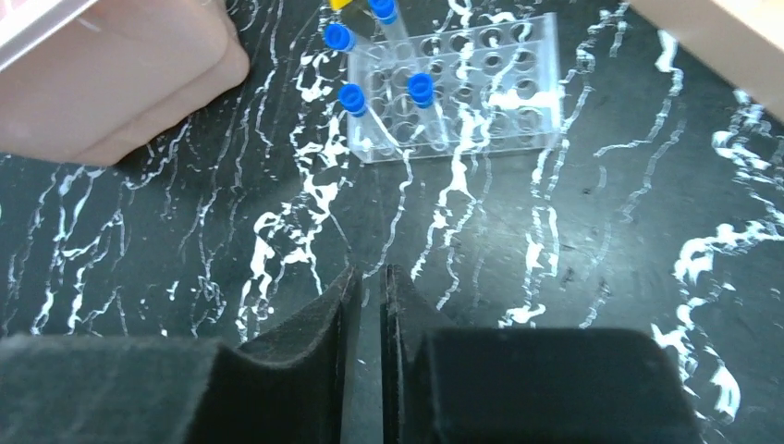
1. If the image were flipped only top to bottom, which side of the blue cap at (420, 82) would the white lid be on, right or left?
left
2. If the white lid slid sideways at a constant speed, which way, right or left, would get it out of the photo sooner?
left
